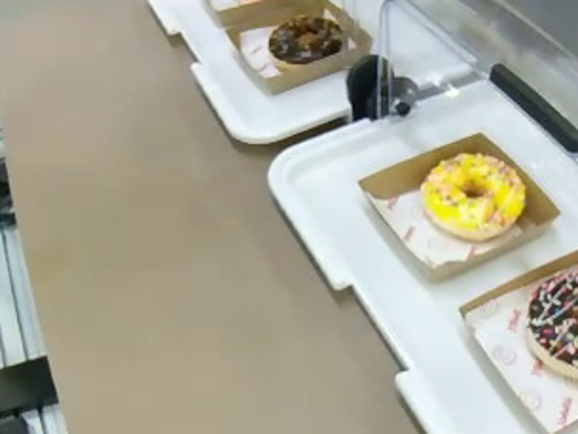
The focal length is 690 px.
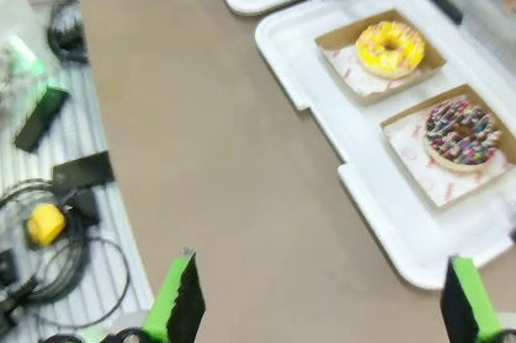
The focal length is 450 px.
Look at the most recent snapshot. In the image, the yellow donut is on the right.
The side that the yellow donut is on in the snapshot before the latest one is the right.
